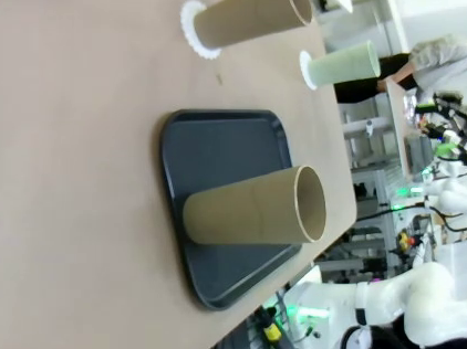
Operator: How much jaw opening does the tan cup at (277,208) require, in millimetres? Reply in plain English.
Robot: A grasp on the tan cup at (277,208) requires a jaw opening of about 70 millimetres.
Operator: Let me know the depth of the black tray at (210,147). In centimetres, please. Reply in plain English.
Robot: The z-distance from the camera to the black tray at (210,147) is 54.5 centimetres.
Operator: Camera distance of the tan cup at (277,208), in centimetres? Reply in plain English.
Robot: The distance between the lens and the tan cup at (277,208) is 40.6 centimetres.
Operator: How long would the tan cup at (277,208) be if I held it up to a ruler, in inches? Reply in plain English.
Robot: The actual length of the tan cup at (277,208) is close to 6.6 inches.
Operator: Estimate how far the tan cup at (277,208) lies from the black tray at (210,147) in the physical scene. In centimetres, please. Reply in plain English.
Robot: From the black tray at (210,147) to the tan cup at (277,208) it is 19.0 centimetres.
